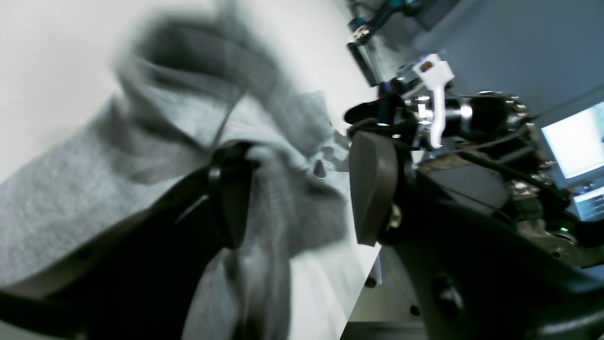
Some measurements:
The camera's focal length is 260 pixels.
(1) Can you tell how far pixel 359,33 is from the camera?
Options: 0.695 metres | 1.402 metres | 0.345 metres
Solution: 0.695 metres
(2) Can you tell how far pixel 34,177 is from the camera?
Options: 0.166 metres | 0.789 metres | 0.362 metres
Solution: 0.166 metres
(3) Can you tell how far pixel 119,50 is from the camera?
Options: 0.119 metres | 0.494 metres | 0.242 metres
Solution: 0.242 metres
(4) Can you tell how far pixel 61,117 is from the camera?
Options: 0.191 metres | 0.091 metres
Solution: 0.191 metres
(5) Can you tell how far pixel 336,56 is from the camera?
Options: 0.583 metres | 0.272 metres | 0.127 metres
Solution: 0.583 metres
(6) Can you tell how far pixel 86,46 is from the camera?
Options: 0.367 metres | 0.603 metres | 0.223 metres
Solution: 0.223 metres
